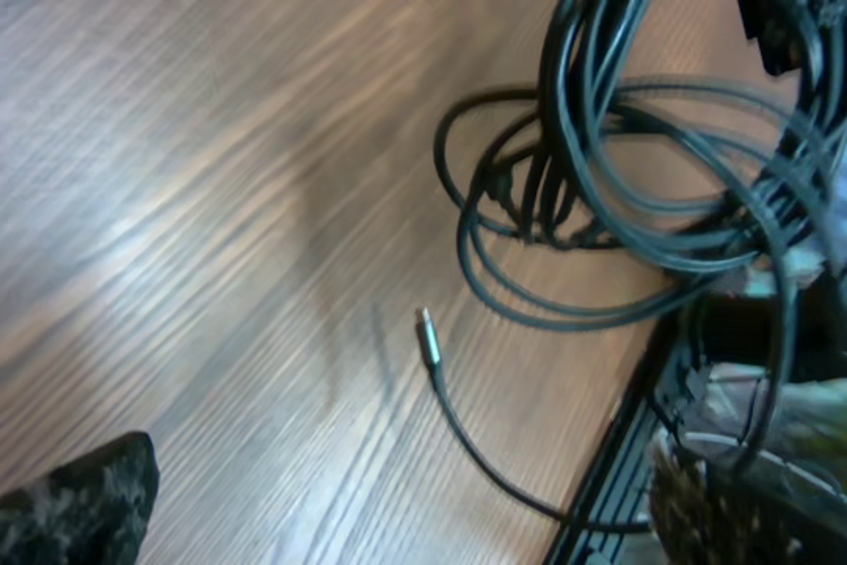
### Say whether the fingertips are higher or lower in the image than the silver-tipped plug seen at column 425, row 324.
lower

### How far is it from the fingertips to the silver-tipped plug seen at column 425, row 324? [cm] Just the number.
22.9

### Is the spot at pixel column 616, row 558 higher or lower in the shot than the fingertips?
lower

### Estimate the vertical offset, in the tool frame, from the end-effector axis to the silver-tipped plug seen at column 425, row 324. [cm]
down by 9.3

